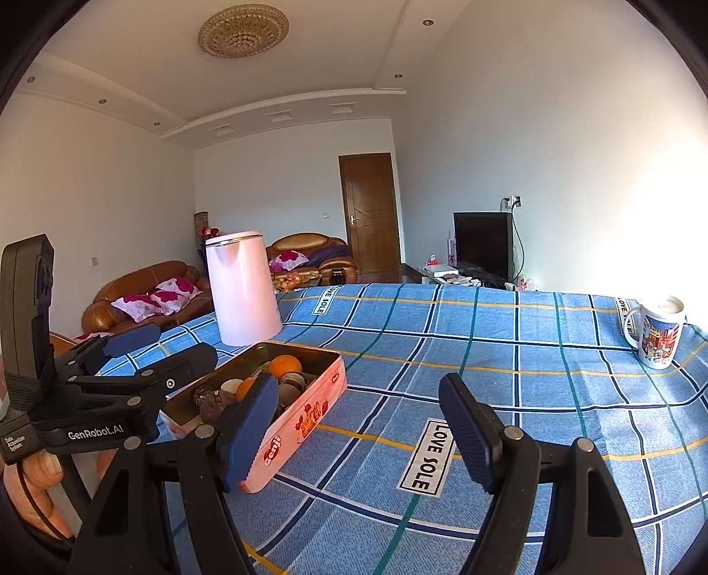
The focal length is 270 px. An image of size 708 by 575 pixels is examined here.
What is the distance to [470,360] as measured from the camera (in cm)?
36.1

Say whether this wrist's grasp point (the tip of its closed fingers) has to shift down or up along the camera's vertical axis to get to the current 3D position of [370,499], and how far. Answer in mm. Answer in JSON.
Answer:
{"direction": "down", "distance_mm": 119}

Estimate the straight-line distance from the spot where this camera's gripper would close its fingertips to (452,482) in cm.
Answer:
14.5

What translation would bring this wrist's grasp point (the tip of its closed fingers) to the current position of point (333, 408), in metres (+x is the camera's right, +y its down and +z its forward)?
(-0.029, 0.085, 0.172)

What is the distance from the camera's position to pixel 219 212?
13.038ft

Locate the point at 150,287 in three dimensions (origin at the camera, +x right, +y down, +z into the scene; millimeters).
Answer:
(-2225, -184, 2295)

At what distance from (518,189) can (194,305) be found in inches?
114.55

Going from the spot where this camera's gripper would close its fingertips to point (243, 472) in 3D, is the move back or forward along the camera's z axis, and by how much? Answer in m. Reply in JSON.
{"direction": "back", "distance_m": 0.059}

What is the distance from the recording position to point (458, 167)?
7.056 feet

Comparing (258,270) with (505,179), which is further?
(505,179)

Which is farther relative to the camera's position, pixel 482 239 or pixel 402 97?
pixel 402 97

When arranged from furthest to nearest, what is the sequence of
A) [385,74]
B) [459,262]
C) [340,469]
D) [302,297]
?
[385,74]
[459,262]
[302,297]
[340,469]

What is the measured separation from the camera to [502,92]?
3.945 ft

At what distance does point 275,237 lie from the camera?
421.4 centimetres

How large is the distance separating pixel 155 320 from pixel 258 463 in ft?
7.30

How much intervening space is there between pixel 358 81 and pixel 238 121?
188.7cm

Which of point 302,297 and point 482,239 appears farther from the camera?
point 482,239

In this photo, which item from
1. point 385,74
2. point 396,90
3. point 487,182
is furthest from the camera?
point 396,90

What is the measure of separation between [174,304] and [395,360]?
2.55m

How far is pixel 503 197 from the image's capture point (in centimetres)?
161.0

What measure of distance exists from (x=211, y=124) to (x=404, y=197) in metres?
3.28

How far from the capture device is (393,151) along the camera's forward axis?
4.08 m

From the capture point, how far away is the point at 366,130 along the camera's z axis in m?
3.91

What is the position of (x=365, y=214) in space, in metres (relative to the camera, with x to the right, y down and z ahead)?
(0.130, -1.507, 4.384)

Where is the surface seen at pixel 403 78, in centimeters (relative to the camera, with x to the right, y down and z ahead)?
(57.9, -284.3, 248.9)

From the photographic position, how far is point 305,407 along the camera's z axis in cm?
25.7

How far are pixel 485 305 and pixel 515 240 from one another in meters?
1.41
